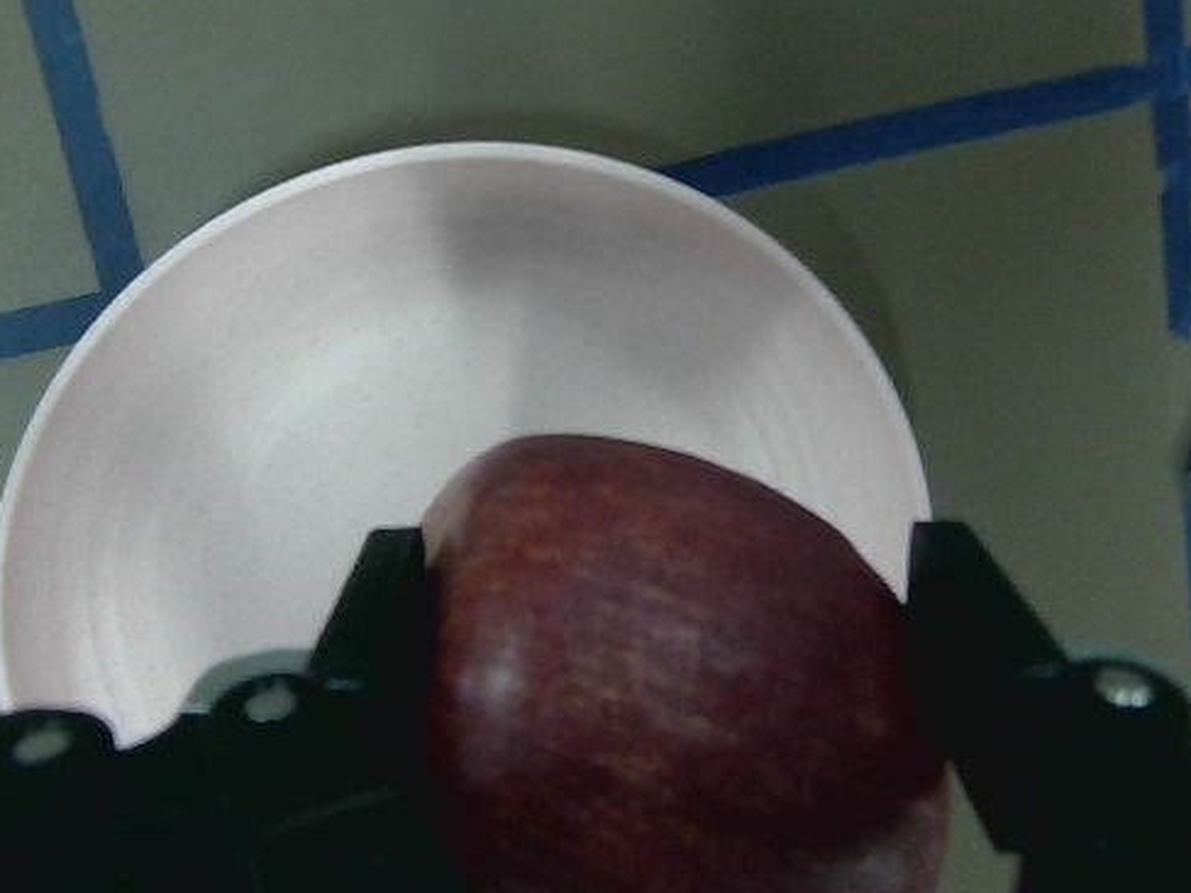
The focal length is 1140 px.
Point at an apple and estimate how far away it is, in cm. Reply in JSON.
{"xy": [674, 703], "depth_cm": 12.3}
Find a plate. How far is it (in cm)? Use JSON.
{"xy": [408, 308], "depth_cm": 24.9}
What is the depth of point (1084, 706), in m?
0.11
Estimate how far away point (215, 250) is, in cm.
22.5
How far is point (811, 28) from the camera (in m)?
0.25
